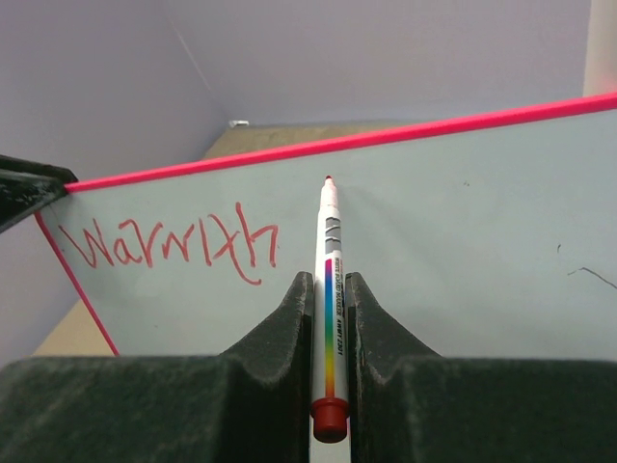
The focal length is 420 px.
Prompt: I'm wondering how far point (612, 331) is from point (37, 186).
1. 71.2 cm
2. 36.2 cm
Response: 2. 36.2 cm

Prompt: Pick the farther one: point (406, 141) or point (97, 27).
1. point (406, 141)
2. point (97, 27)
Response: 2. point (97, 27)

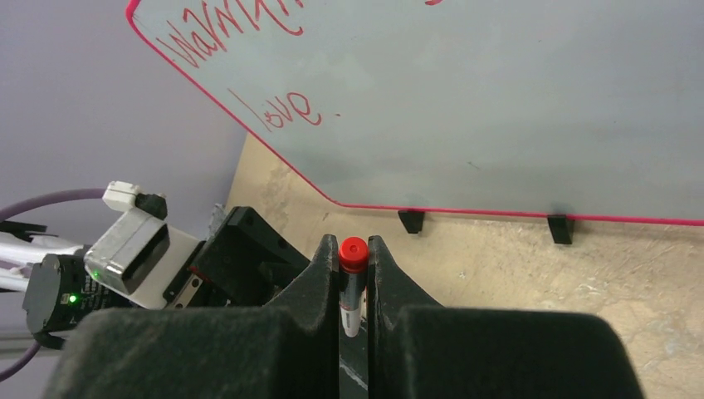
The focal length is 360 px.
Prompt: I'm wondering how far point (619, 243) is from point (533, 257).
1. 10.2 cm
2. 4.0 cm
3. 6.4 cm
Response: 3. 6.4 cm

Prompt: Pick the farther one: point (535, 169) or point (533, 257).
1. point (533, 257)
2. point (535, 169)
Response: 1. point (533, 257)

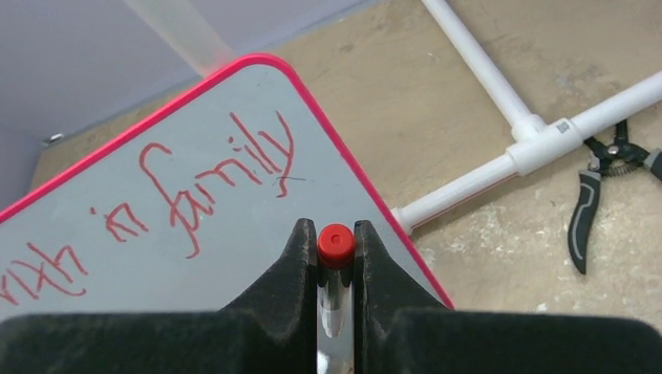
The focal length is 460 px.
Prompt: I'm wondering how far point (275, 81) is from point (172, 181).
1. 10.1 cm
2. 5.3 cm
3. 1.4 cm
4. 2.8 cm
Response: 1. 10.1 cm

Prompt: Pick the farther one: point (259, 16) or point (633, 223).
1. point (259, 16)
2. point (633, 223)
Response: 1. point (259, 16)

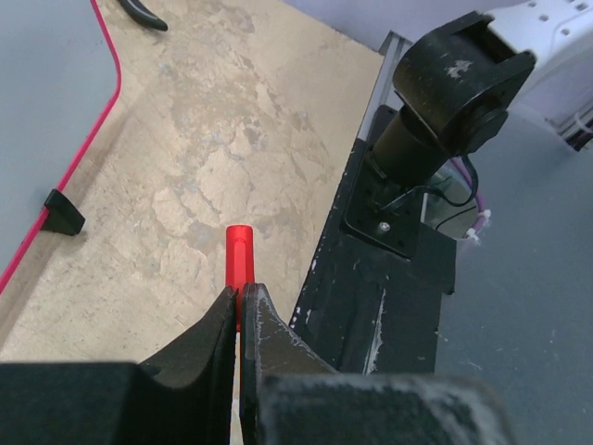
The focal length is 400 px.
Prompt: I'm wondering how far point (209, 351) is from point (225, 23).
1. 79.7 cm
2. 47.0 cm
Response: 2. 47.0 cm

Prompt: Pick the farther one: point (113, 247) or point (296, 273).
1. point (113, 247)
2. point (296, 273)
Response: 2. point (296, 273)

